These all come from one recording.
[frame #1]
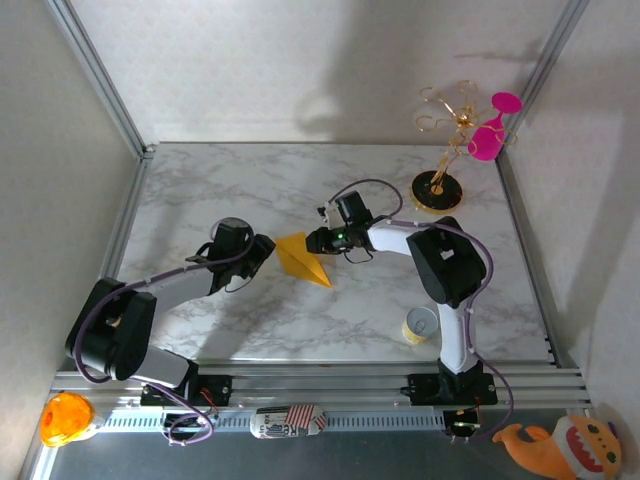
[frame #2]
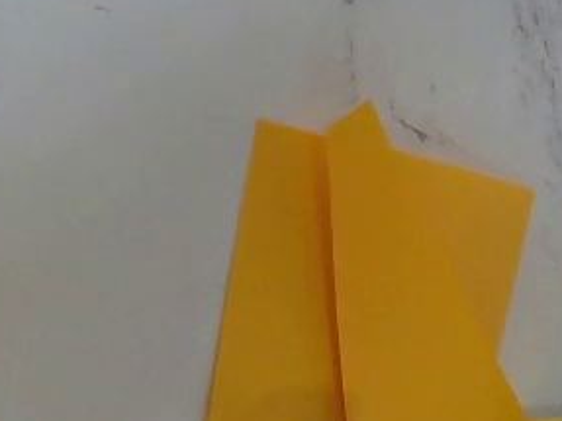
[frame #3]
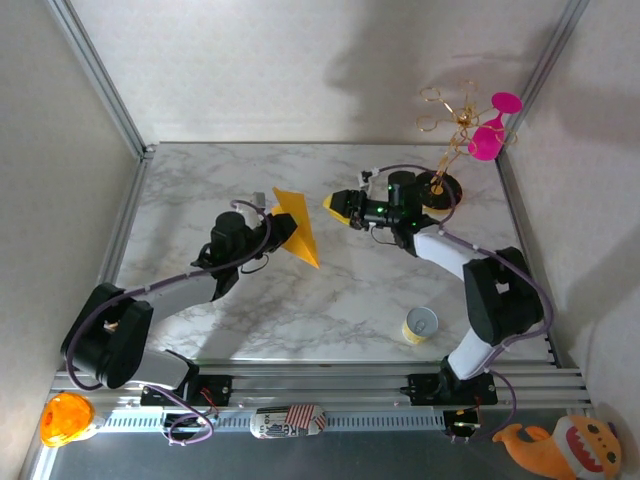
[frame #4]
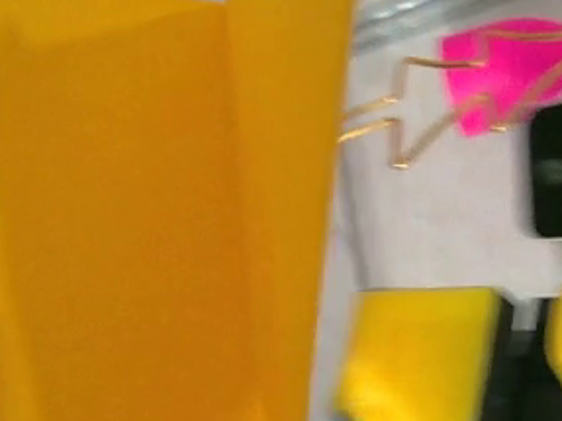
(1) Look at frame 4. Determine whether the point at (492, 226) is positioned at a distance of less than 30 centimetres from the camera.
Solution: no
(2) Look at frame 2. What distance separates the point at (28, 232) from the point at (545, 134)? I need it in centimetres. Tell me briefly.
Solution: Looks like 15 centimetres.
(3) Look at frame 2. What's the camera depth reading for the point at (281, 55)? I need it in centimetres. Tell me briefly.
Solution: Estimated at 14 centimetres.
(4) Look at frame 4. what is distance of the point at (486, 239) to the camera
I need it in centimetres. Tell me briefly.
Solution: Approximately 75 centimetres.
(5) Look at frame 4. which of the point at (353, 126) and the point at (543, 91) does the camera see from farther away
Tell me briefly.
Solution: Probably the point at (353, 126).
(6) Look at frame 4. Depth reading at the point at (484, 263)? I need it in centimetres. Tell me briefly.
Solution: Approximately 75 centimetres.
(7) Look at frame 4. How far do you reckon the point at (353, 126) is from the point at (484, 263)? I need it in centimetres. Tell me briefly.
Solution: roughly 21 centimetres
